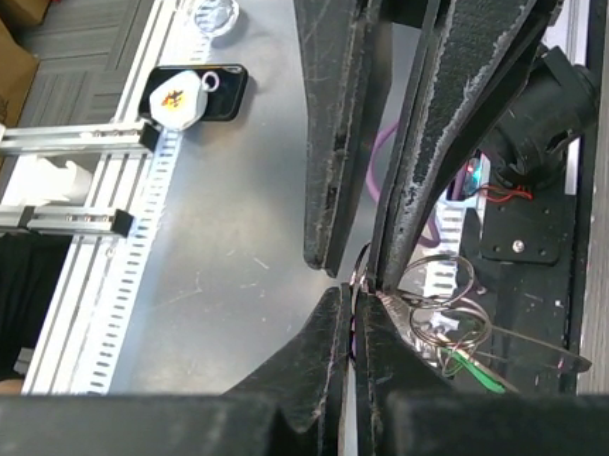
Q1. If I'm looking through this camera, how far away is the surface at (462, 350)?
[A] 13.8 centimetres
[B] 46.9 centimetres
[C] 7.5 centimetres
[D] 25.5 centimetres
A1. [B] 46.9 centimetres

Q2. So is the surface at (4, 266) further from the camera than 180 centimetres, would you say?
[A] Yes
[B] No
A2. [B] No

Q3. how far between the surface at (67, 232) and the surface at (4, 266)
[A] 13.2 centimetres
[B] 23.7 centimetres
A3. [B] 23.7 centimetres

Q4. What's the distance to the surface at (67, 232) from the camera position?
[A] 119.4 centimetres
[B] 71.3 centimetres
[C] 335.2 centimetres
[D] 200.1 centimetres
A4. [B] 71.3 centimetres

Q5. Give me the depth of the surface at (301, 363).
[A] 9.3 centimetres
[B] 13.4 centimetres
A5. [A] 9.3 centimetres

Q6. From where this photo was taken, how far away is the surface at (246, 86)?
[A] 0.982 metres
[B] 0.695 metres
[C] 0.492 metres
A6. [B] 0.695 metres

